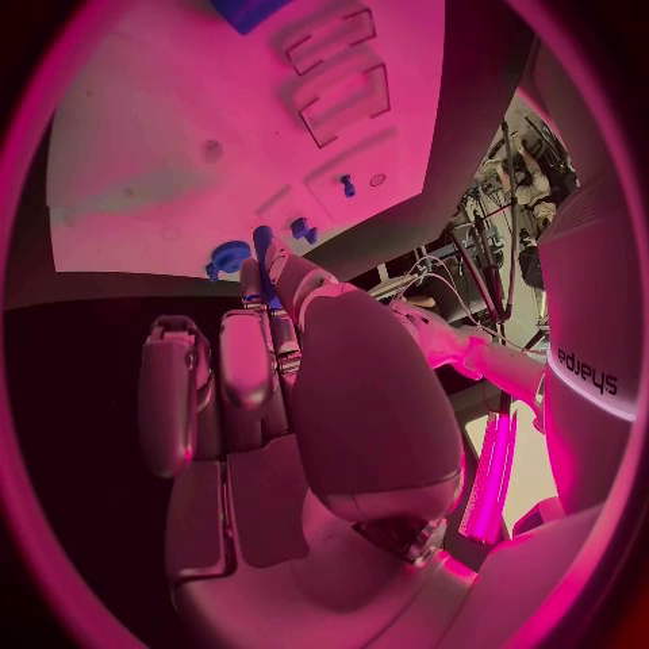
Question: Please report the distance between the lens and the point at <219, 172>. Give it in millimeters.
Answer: 130 millimeters

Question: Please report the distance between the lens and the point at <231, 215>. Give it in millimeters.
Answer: 189 millimeters

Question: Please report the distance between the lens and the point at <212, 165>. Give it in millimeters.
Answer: 120 millimeters

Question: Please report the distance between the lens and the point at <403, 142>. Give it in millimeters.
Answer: 158 millimeters

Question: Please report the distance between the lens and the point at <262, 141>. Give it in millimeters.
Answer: 121 millimeters

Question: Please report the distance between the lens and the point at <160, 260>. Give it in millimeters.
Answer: 184 millimeters

